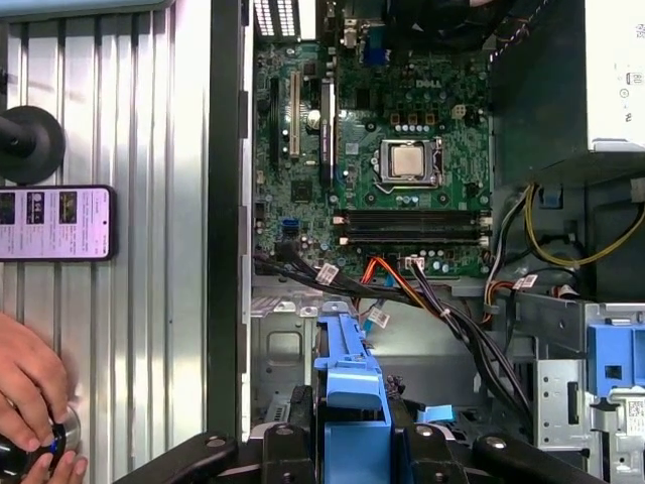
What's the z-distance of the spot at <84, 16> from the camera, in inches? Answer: It's 17 in away.
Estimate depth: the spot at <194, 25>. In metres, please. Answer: Approximately 0.43 m.
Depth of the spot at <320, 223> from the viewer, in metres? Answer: Looks like 0.41 m.
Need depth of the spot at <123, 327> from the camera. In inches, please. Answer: Approximately 17 in.
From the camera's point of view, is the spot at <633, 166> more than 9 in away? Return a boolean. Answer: true
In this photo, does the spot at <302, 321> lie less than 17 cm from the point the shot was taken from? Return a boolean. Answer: false
